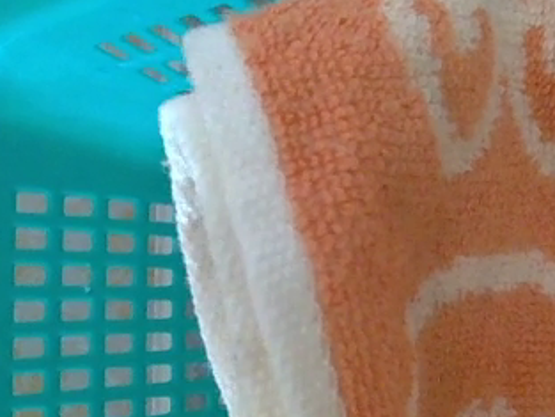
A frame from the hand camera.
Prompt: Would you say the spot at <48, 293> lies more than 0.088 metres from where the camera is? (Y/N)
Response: Y

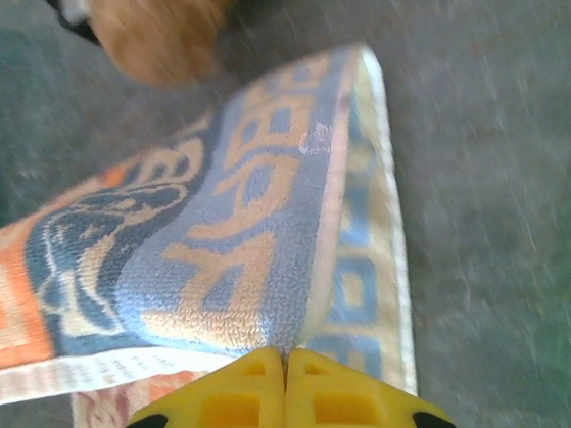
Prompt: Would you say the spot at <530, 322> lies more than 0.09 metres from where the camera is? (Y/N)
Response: Y

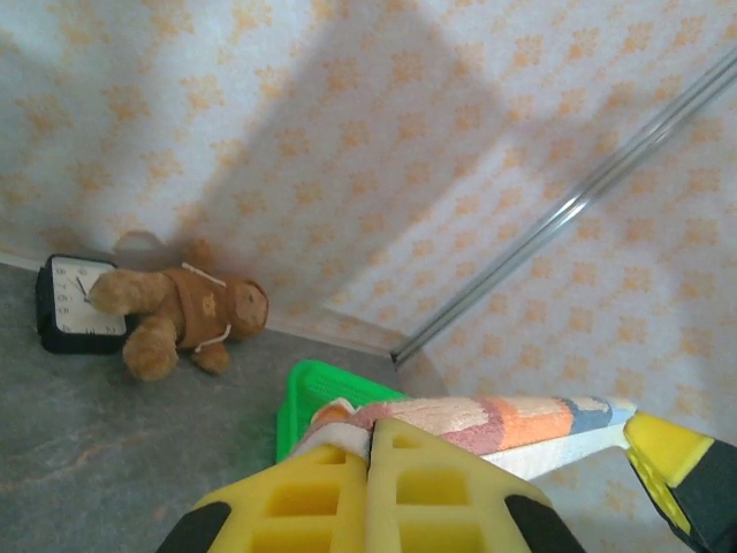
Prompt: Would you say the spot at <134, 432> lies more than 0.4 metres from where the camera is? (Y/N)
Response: Y

